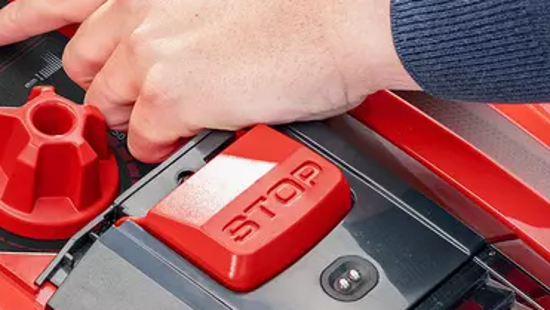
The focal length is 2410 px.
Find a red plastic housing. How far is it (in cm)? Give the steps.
Pixel: (252, 208)
Edges: (163, 241), (344, 175)
Apparent span = √((344 - 163)² + (241 - 175)²) = 193 px
Actual span ≈ 7.4 cm
Distance from the camera = focal length × actual span / apparent span = 2410 × 7.4 / 193 = 92.4 cm
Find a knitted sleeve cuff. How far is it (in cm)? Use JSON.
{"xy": [470, 6], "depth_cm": 91.2}
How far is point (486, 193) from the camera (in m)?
0.982
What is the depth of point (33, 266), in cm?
95.3
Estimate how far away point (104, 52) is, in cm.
100.3
